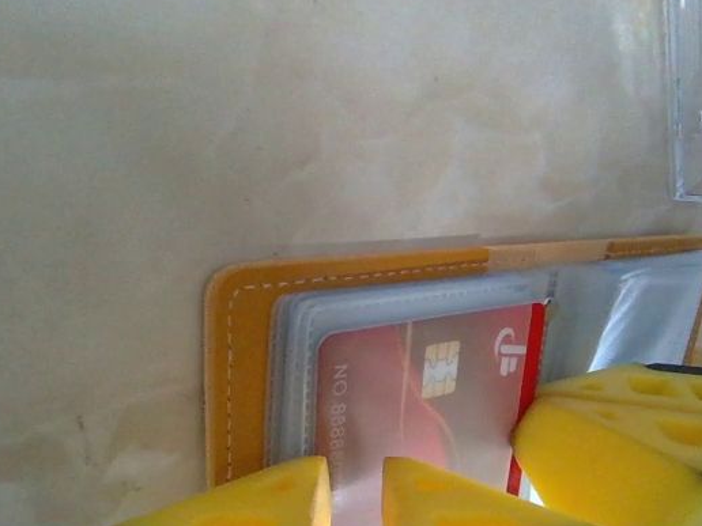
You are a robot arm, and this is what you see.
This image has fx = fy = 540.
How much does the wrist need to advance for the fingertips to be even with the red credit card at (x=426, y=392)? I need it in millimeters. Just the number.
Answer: 15
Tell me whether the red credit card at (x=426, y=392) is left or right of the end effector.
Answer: right
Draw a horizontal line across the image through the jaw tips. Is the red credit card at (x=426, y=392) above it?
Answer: yes
